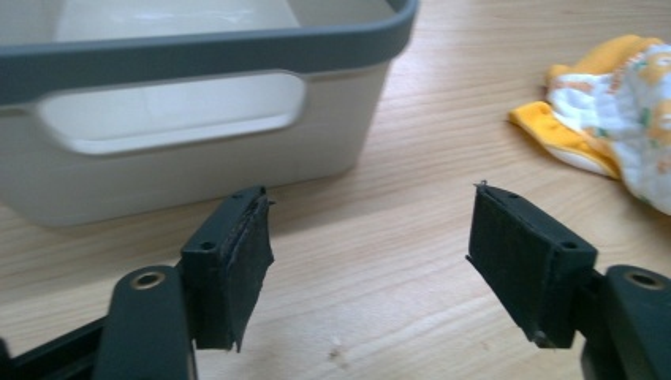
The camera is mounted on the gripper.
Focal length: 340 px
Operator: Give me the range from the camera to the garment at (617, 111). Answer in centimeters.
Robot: 21.8 centimeters
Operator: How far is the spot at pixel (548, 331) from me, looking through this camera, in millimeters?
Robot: 72 millimeters
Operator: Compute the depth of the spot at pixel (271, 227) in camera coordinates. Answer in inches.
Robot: 6.7 inches
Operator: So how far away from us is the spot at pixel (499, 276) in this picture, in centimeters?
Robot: 8.7 centimeters
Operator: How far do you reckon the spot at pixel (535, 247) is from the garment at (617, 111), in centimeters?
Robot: 20.9 centimeters
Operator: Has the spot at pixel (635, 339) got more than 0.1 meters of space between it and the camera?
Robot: no
